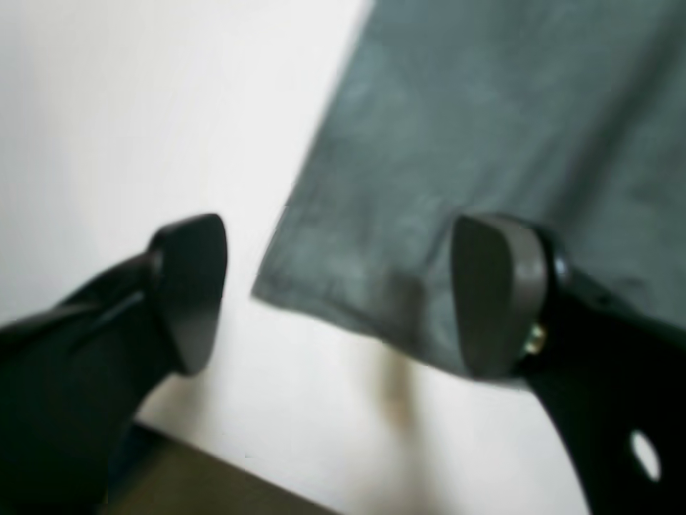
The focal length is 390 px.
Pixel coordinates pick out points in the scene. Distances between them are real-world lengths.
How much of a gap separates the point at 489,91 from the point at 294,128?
0.08 meters

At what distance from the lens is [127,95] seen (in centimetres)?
17.4

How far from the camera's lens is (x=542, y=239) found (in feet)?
0.24

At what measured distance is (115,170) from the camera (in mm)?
180

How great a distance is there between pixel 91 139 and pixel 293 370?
14.2 centimetres

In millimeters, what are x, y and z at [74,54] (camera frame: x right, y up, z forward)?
(-122, 92, 176)

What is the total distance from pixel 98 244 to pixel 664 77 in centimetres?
24.8

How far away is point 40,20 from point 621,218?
26.5 cm

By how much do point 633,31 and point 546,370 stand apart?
0.453 ft

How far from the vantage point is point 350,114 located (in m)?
0.16

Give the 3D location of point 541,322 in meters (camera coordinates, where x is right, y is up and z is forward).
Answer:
(0.039, -0.013, 0.075)

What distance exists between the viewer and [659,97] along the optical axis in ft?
0.47

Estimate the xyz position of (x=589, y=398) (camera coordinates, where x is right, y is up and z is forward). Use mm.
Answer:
(44, -25, 69)

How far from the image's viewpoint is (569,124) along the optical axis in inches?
5.87

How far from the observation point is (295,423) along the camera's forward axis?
0.585 feet

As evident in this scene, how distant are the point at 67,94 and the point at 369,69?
13.9 cm

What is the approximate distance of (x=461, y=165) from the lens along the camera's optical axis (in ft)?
0.52

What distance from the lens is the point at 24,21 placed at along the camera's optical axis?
0.18 metres
